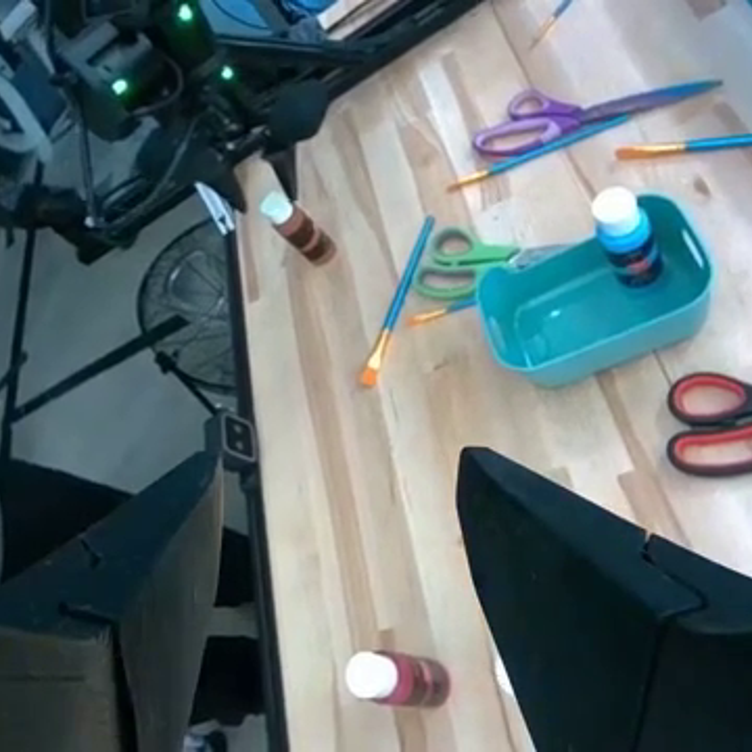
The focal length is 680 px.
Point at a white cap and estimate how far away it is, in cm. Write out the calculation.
Position in the image: (372, 671)
Edge pixels: (345, 675), (397, 675)
Span in the image = 397 - 345 = 52 px
Physical span ~ 3.3 cm
Depth = focal length * physical span / span in the image = 680 * 3.3 / 52 = 43.2 cm
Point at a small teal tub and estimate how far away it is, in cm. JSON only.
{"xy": [569, 322], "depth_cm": 54.6}
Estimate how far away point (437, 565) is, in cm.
53.2
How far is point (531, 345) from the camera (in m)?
0.557
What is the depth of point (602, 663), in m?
0.068
